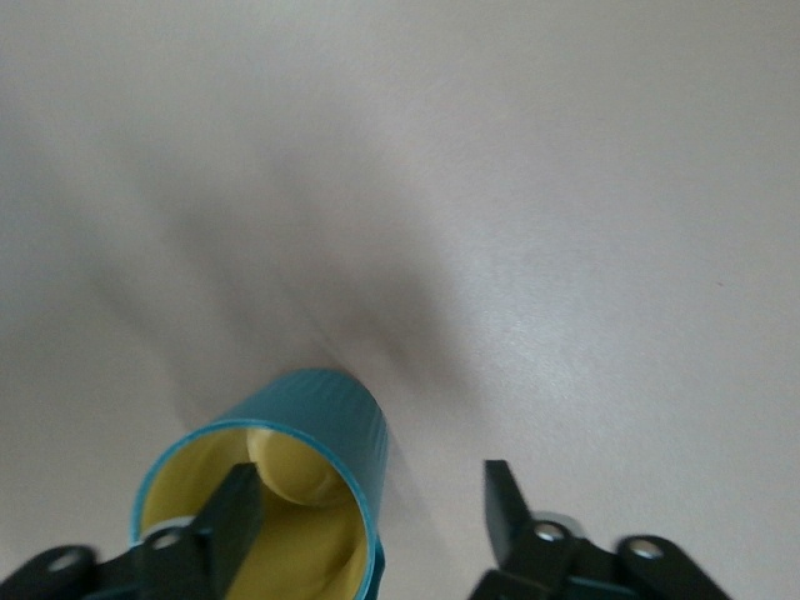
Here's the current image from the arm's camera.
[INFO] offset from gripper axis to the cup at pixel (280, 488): 5cm left, 4cm down
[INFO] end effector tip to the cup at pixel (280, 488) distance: 9cm
